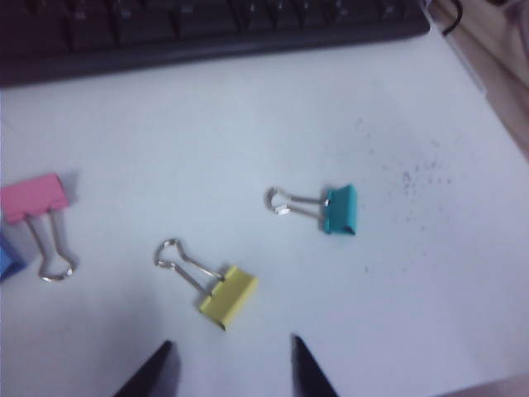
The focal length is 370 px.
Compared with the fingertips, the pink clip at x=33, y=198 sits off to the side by 10 cm to the left.
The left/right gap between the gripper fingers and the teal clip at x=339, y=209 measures 4 cm to the right.
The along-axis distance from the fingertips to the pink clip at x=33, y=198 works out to 8 cm.
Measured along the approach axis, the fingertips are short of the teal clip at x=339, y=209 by 11 cm.
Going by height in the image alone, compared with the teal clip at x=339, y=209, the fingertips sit lower.
